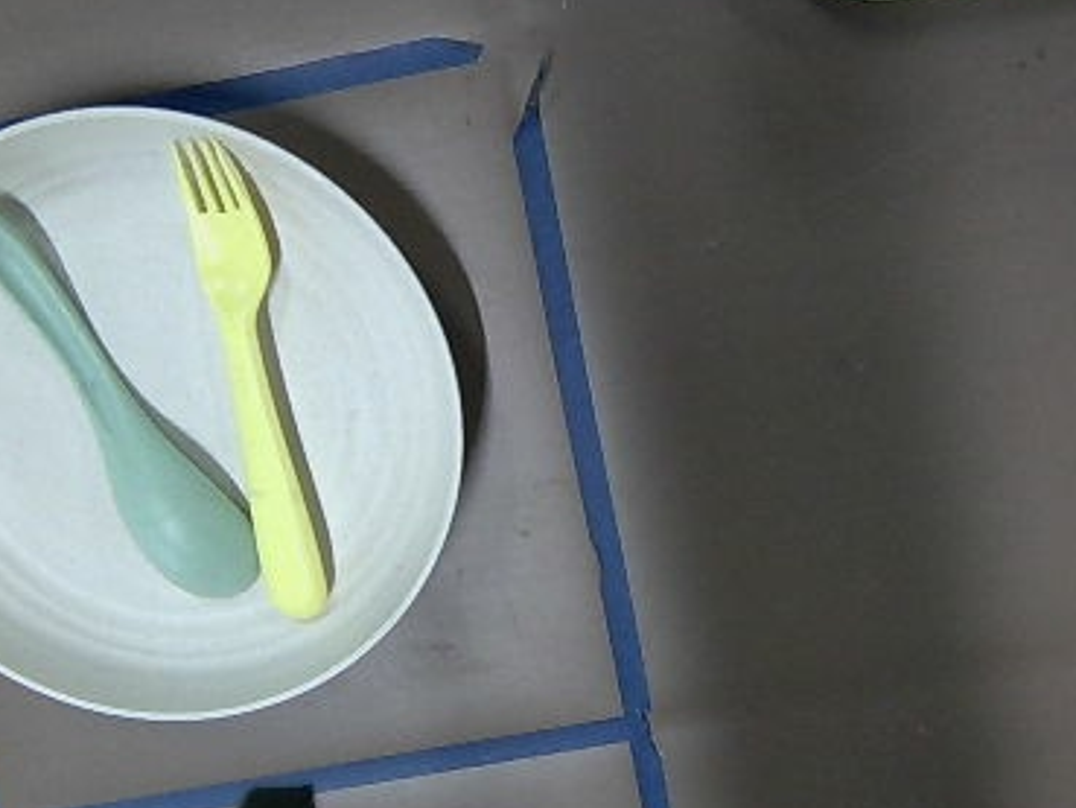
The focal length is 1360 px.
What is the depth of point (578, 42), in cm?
42.7
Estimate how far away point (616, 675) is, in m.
0.483
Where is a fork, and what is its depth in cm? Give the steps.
Location: (223, 220)
Edges: (209, 138), (311, 617)
Span in the image = sqrt((311 - 209)**2 + (617 - 138)**2) = 490 px
Physical span ~ 16.2 cm
Distance = focal length * physical span / span in the image = 1360 * 16.2 / 490 = 45.0 cm
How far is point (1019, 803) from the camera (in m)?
0.494
